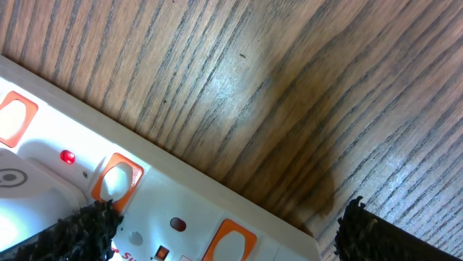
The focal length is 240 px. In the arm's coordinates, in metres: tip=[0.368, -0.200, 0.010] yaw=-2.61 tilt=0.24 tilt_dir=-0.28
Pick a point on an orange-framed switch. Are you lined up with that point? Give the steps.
Orange-framed switch: at (17, 97)
Spot straight below the gripper: (229, 212)
Error right in the image ≈ -0.097 m
Error up in the image ≈ 0.044 m
Image right, in the arm's axes = (cos(yaw), sin(yaw)) = (cos(-2.61), sin(-2.61)) = (-0.862, -0.507)
Image up, in the arm's axes = (-sin(yaw), cos(yaw)) = (0.507, -0.862)
Move = error right × image right + error up × image up = -0.097 × (-0.862, -0.507) + 0.044 × (0.507, -0.862) = (0.106, 0.011) m
New position = tip + move = (0.368, -0.200) + (0.106, 0.011) = (0.474, -0.189) m
Distance to move = √(0.106² + 0.011²) = 0.107 m
Lined up (within 0.02 m)? 0.107 ≥ 0.02, so no
